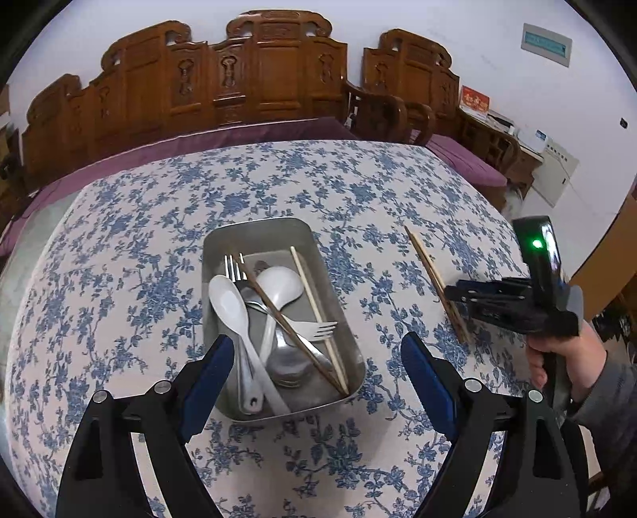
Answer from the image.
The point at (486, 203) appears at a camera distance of 0.495 meters.
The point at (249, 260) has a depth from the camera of 0.300 meters.
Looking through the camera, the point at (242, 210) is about 0.371 meters away.
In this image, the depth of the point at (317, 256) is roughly 0.260 meters.
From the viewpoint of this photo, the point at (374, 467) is 0.164 meters away.
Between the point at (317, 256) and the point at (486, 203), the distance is 0.510 meters.
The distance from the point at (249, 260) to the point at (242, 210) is 0.114 meters.
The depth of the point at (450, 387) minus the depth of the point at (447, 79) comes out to -0.958 meters.
